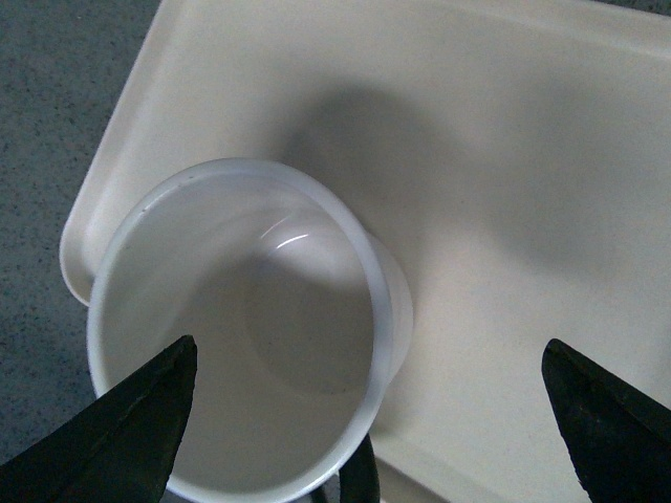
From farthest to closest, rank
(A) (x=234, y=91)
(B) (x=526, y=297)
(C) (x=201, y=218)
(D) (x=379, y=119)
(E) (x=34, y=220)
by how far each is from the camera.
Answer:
(E) (x=34, y=220), (A) (x=234, y=91), (D) (x=379, y=119), (B) (x=526, y=297), (C) (x=201, y=218)

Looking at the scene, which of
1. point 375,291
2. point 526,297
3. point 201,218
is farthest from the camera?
point 526,297

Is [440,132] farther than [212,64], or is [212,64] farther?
[212,64]

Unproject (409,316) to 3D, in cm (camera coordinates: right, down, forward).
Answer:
(3.1, 2.6, 17.7)

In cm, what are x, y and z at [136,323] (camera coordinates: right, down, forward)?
(-6.3, 2.1, 13.2)

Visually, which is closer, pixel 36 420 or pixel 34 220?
pixel 36 420

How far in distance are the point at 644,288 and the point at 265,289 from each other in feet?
0.51

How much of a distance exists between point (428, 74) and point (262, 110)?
3.30 inches

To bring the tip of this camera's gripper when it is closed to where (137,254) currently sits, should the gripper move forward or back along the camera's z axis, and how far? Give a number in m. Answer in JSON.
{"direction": "forward", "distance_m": 0.028}

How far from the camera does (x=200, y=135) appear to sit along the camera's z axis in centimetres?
22.3

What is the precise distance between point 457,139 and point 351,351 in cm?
10.4

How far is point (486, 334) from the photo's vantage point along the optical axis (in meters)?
0.17

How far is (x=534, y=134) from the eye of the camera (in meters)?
0.17

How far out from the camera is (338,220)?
10.4cm

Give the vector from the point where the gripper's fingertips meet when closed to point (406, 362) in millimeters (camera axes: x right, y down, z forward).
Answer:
(22, 22, 77)

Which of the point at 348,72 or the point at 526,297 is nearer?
the point at 526,297

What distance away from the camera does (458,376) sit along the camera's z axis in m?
0.17

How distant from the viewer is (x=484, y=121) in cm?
18.1

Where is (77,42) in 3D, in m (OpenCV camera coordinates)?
(-0.164, -0.136, 0.263)

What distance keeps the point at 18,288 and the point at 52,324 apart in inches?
1.43

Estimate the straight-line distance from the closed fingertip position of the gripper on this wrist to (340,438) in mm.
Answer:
23

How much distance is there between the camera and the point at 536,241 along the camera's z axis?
0.17m

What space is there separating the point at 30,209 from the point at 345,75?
0.21 meters

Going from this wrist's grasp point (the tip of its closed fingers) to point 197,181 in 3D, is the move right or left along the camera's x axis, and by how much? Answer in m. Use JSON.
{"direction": "left", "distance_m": 0.047}

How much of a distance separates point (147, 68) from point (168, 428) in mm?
218

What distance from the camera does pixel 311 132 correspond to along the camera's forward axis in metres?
0.20

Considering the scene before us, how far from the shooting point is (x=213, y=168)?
11.5cm
